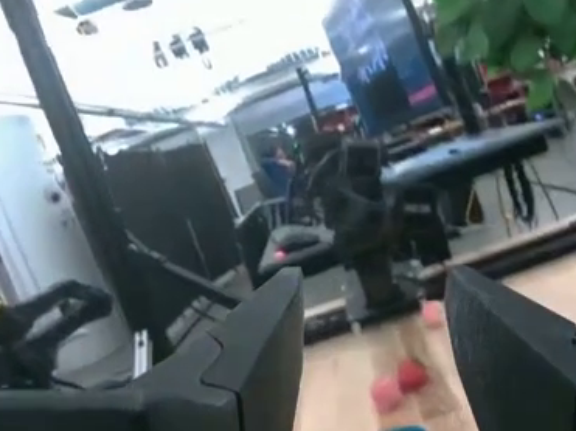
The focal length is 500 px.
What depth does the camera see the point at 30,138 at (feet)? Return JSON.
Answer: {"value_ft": 13.1}
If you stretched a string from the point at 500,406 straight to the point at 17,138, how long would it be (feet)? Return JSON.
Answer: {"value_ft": 14.5}
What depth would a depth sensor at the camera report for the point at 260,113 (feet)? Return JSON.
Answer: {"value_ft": 15.0}
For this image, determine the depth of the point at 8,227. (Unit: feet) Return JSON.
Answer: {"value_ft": 12.4}
